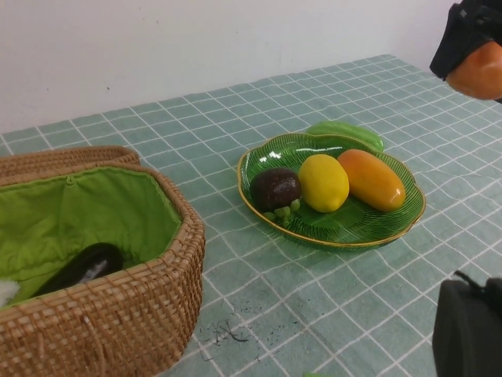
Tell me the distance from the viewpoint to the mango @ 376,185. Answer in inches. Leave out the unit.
23.6
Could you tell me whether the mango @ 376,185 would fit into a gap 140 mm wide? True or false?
True.
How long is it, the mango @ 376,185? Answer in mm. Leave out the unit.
105
